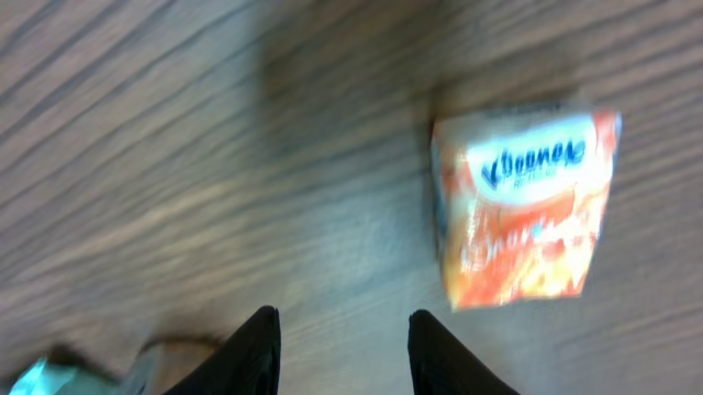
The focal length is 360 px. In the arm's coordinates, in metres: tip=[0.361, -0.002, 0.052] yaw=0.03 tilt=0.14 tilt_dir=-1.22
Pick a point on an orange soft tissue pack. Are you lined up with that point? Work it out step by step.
Orange soft tissue pack: pixel (523, 157)
Going straight down, the gripper lands at: (342, 204)
Gap right in the picture ≈ 0.056 m
Gap up in the picture ≈ 0.032 m
Picture right, in the arm's axes = (cos(yaw), sin(yaw)) = (cos(0.03), sin(0.03)) = (1.000, 0.030)
Picture up, in the arm's axes = (-sin(yaw), cos(yaw)) = (-0.030, 1.000)
Move = gap right × picture right + gap up × picture up = 0.056 × (1.000, 0.030) + 0.032 × (-0.030, 1.000) = (0.055, 0.034) m
Goal = tip + move = (0.361, -0.002) + (0.055, 0.034) = (0.416, 0.032) m
Distance to move = √(0.055² + 0.034²) = 0.065 m
Lined up (within 0.02 m)? 0.065 ≥ 0.02, so no
